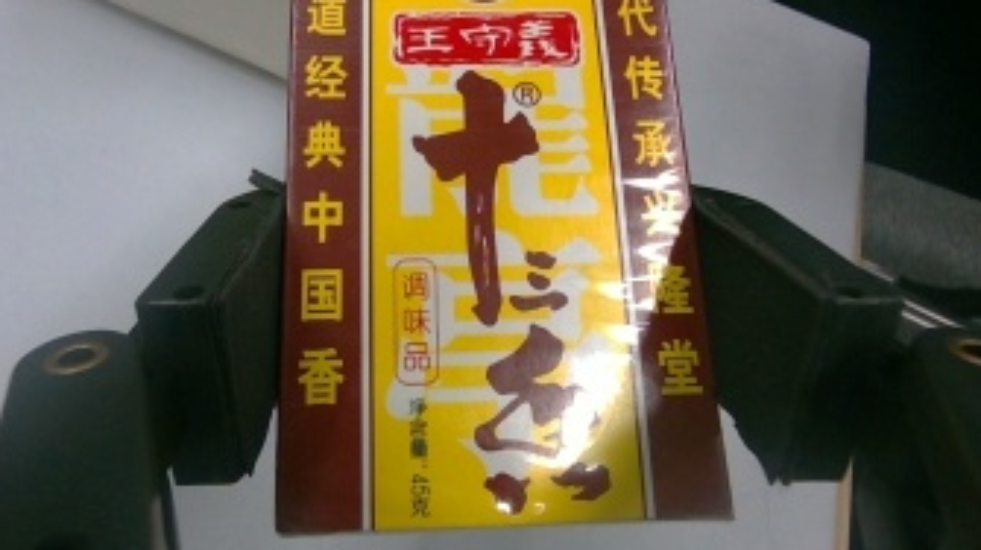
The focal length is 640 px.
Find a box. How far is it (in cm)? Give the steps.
Position in the image: (499, 405)
Opposite edges: (288, 226), (692, 226)
Apparent size = 692 - 288 = 404 px
Real size ≈ 5.3 cm
Depth = focal length × real size / apparent size = 640 × 5.3 / 404 = 8.4 cm
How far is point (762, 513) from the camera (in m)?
0.17
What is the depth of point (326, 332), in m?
0.08
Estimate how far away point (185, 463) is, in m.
0.07
